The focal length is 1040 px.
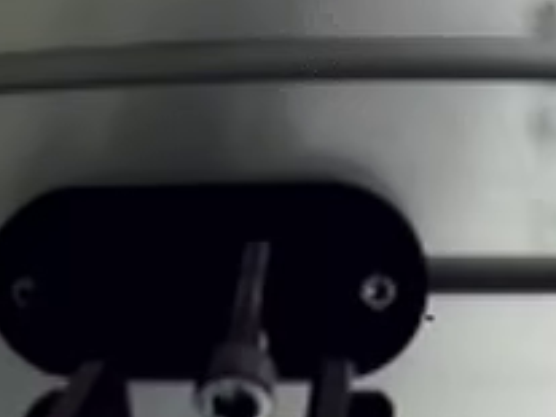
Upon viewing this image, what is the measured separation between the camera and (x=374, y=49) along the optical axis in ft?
0.751

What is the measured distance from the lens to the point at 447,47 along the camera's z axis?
22.6cm

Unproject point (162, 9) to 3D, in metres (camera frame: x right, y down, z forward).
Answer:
(-0.026, -0.044, 0.224)

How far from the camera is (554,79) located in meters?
0.220

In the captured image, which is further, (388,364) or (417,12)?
(388,364)

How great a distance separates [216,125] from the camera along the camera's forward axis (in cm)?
23.1

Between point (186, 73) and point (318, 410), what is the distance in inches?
4.06

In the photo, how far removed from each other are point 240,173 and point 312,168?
0.054ft

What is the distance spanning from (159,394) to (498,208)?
0.312 ft

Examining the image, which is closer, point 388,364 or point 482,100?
point 482,100

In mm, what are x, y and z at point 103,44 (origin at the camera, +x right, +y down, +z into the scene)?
(-39, -37, 228)

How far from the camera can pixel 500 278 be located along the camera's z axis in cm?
24.1

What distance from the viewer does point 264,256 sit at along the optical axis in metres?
0.222

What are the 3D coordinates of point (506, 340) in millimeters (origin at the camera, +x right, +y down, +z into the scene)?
(54, 31, 239)

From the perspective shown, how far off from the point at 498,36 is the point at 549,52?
0.59 inches

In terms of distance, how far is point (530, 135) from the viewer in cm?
22.4

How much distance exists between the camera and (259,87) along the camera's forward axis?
0.747 ft

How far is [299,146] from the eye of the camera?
0.231 meters

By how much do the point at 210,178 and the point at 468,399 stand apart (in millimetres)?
81

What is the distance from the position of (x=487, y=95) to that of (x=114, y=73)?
85 millimetres
